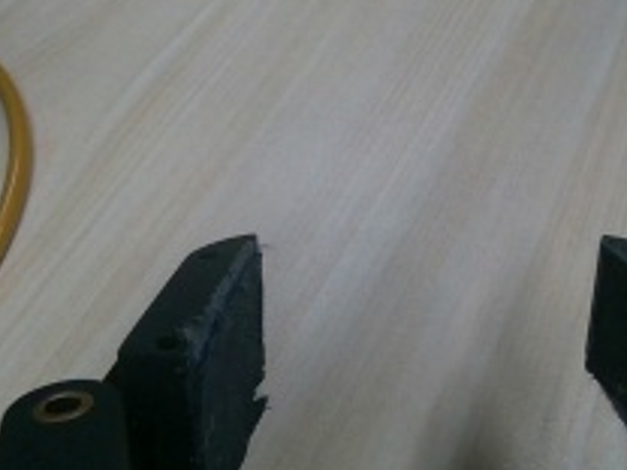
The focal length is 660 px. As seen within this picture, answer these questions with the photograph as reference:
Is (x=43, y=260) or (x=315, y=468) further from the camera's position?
(x=43, y=260)

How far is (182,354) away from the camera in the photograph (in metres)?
0.07

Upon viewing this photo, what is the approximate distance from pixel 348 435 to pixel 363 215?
0.181 ft

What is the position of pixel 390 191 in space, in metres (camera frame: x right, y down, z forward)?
(0.020, -0.011, 0.167)

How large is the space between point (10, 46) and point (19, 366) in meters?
0.11

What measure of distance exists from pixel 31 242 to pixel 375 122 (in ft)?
0.31

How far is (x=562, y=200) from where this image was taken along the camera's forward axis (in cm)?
16.0

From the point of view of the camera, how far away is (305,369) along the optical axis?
144mm

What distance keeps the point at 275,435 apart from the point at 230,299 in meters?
0.06

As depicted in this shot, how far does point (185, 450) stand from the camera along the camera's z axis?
7.2 cm

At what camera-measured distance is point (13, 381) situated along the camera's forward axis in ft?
0.49

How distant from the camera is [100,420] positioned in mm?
66

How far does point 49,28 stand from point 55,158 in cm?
5.5

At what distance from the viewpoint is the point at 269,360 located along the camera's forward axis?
146mm

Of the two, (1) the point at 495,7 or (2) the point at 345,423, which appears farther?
(1) the point at 495,7

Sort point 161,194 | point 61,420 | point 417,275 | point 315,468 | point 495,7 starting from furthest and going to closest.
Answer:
point 495,7 > point 161,194 > point 417,275 > point 315,468 > point 61,420

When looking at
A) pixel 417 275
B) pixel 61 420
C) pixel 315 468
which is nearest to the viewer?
pixel 61 420

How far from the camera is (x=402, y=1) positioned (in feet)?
0.68

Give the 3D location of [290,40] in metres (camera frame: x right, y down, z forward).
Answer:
(-0.006, -0.059, 0.202)

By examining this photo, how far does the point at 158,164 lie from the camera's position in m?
0.18

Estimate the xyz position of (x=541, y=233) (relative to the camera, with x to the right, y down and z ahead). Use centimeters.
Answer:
(5.6, 0.0, 15.5)

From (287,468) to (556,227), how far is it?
3.32 inches

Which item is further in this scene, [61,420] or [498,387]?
[498,387]
